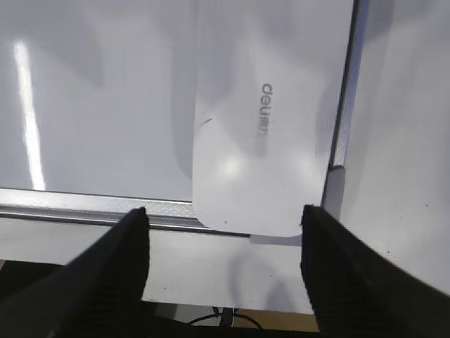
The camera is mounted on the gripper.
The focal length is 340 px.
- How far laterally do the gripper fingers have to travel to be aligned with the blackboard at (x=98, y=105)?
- 6.8 centimeters left to line up with the blackboard at (x=98, y=105).
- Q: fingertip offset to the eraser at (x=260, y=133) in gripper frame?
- 1.8 centimeters right, 1.8 centimeters up and 4.7 centimeters forward from the fingertips.
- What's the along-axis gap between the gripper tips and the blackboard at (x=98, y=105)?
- Still 9.0 centimeters.
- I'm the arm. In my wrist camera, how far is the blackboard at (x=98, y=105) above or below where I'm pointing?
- 1.9 centimeters up.
